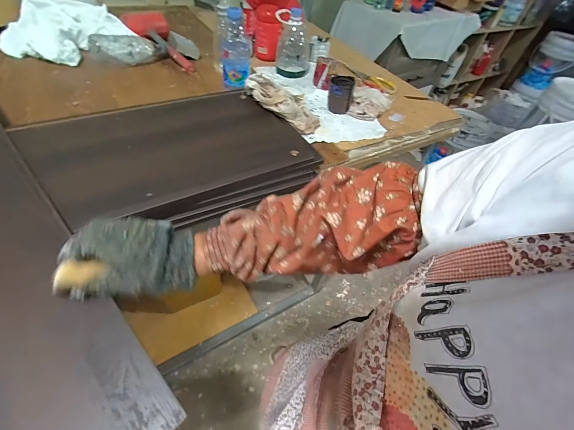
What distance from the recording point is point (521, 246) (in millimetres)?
170

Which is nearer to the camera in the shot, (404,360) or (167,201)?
(404,360)

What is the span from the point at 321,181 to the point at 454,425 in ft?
0.781

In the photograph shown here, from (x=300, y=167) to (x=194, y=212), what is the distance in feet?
0.677

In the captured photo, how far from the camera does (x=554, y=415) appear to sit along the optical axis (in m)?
0.131

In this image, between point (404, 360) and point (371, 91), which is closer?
point (404, 360)

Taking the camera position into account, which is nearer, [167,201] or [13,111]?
[167,201]

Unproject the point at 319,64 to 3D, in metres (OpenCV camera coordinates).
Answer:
(0.097, -0.447, 0.833)

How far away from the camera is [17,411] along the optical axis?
0.240m

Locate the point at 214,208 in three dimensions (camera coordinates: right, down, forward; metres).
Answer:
(-0.122, -0.011, 0.473)

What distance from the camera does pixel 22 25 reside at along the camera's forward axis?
779 mm

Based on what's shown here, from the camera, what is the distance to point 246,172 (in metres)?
0.490

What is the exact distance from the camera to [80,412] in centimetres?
24.1

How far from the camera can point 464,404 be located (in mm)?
163

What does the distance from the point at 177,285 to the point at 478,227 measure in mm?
289

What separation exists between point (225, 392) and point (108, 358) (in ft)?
3.168

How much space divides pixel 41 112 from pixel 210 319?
92.3cm

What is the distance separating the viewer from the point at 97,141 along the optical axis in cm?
49.0

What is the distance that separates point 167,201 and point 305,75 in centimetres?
67.6

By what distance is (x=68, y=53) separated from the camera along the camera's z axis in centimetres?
75.7

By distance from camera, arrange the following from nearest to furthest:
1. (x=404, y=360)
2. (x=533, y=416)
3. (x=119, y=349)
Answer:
(x=533, y=416) < (x=404, y=360) < (x=119, y=349)

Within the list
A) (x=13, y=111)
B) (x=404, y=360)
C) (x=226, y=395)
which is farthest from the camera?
(x=226, y=395)

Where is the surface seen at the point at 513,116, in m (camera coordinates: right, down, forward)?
(1.530, -0.668, 1.891)
